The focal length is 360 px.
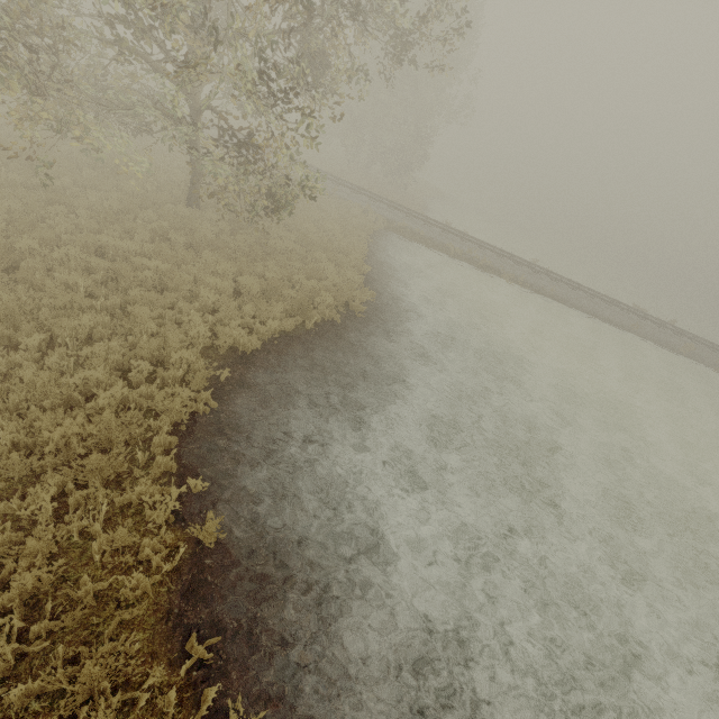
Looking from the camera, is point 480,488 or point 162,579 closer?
point 162,579

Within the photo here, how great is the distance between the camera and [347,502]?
265 inches

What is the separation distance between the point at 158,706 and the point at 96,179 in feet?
49.6

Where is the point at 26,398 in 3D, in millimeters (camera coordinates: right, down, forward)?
(-5389, 627, 5816)

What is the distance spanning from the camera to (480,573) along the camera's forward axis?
664cm

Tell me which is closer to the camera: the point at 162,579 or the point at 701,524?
the point at 162,579

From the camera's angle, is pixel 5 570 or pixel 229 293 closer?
pixel 5 570

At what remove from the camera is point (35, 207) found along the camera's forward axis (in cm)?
976

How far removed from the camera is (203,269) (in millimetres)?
10875

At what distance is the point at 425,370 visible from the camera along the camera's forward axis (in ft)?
37.4

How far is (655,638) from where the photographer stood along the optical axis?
6.97m

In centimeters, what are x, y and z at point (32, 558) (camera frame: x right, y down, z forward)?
(-385, 234, 422)

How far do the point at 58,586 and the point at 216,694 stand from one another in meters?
2.26

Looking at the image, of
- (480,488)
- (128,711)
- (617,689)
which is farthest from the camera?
(480,488)

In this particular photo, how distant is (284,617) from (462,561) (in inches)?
135

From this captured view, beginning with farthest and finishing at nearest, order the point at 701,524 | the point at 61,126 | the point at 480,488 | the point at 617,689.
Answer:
the point at 701,524
the point at 61,126
the point at 480,488
the point at 617,689

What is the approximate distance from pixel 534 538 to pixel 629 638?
2150 mm

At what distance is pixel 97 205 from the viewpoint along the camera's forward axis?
38.4ft

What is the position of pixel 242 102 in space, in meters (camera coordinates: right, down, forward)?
(-4.97, -10.87, 15.23)

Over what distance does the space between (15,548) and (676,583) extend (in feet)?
41.2

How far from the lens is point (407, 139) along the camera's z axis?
101 ft

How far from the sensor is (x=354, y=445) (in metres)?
7.88

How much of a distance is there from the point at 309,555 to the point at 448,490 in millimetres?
3535
